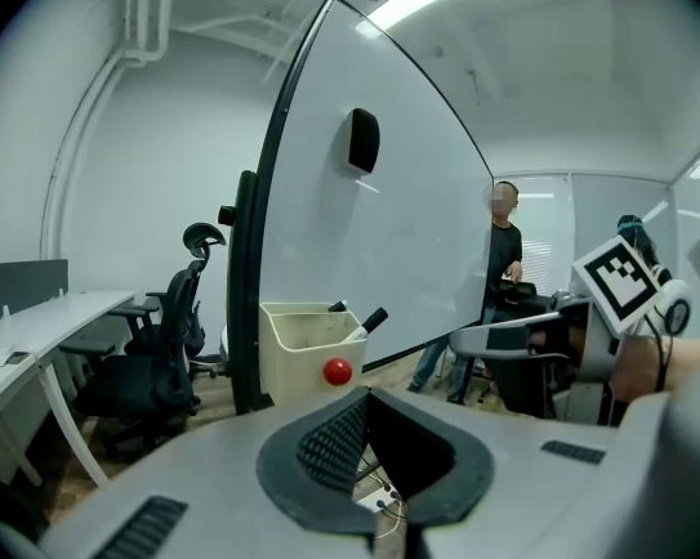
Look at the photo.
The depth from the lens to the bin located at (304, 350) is 187 millimetres.
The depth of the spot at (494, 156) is 1920 millimetres.
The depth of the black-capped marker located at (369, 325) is 249 millimetres.
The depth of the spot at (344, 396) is 92 millimetres.
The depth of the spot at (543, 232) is 1523 millimetres.
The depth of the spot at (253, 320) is 242 millimetres.
